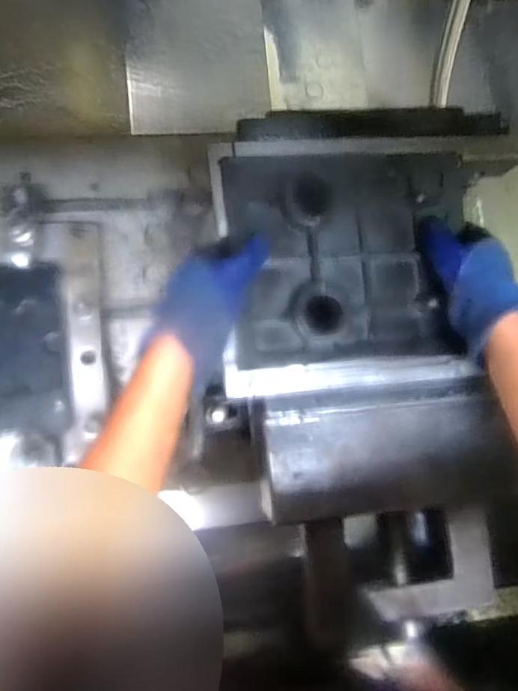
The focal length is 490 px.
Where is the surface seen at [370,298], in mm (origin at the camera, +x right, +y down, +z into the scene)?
(112, -47, 490)

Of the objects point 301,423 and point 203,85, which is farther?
point 203,85

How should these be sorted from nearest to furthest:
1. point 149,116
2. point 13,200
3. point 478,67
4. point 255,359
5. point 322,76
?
point 255,359 → point 13,200 → point 149,116 → point 322,76 → point 478,67

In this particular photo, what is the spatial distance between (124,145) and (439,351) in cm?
53.0

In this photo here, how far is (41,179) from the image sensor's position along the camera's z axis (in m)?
0.651

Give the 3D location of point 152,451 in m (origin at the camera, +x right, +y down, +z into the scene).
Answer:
(-0.081, 0.080, 0.369)

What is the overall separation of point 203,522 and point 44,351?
1.833 feet

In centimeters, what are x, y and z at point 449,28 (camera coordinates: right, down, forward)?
(40.4, -67.3, 103.4)

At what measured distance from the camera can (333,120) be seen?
52.7 centimetres

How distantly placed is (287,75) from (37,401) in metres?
1.025

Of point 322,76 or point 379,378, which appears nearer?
point 379,378

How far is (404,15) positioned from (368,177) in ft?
4.190

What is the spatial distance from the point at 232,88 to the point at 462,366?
0.841 metres

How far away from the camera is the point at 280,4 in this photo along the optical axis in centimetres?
121.5

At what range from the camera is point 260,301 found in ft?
1.546

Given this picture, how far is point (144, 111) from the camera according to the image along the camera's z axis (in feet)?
3.148

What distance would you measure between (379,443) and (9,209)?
1.690ft

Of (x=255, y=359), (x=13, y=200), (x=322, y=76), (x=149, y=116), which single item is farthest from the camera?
(x=322, y=76)

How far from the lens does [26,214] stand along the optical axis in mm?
612

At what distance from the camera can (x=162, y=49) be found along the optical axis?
38.68 inches

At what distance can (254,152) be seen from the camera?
0.492 meters

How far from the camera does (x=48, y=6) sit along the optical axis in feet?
3.301

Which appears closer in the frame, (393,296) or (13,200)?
(393,296)
